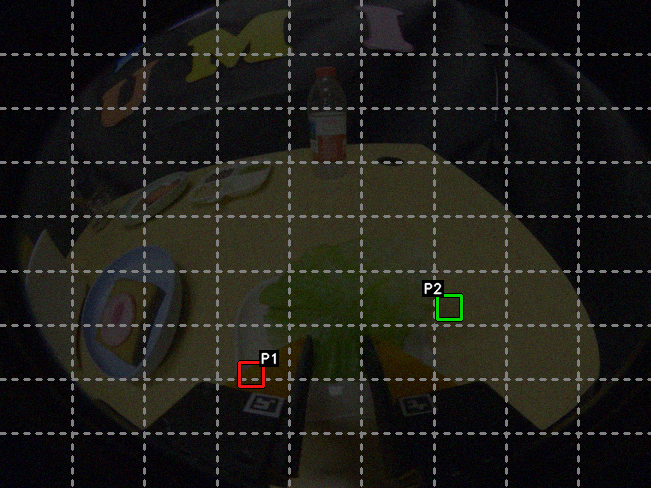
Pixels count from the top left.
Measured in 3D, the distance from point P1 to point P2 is 164mm.
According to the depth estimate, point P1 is 87mm from the camera.
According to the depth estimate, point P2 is 161mm from the camera.
